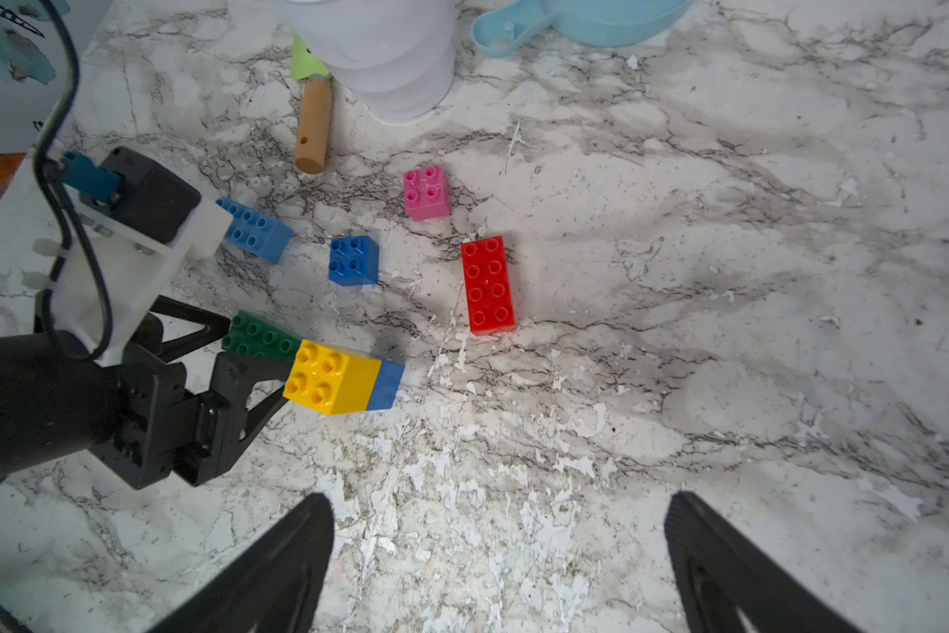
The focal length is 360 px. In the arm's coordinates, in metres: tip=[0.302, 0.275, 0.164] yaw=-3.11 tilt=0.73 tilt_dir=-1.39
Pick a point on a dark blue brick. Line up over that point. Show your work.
Dark blue brick: pixel (387, 384)
Spot straight below the gripper: (522, 454)
Gap right in the picture ≈ -0.094 m
Gap up in the picture ≈ 0.043 m
Picture right, in the arm's axes = (cos(yaw), sin(yaw)) = (cos(-3.11), sin(-3.11)) = (-1.000, -0.032)
Picture up, in the arm's axes = (-sin(yaw), cos(yaw)) = (0.032, -1.000)
Move = gap right * picture right + gap up * picture up = -0.094 * (-1.000, -0.032) + 0.043 * (0.032, -1.000) = (0.095, -0.040) m
Target = tip + move = (0.302, 0.275) + (0.095, -0.040) = (0.397, 0.235) m
Distance to move = sqrt(0.095^2 + (-0.040)^2) = 0.103 m
Lined up before moving (within 0.02 m)? 0.103 >= 0.02, so no
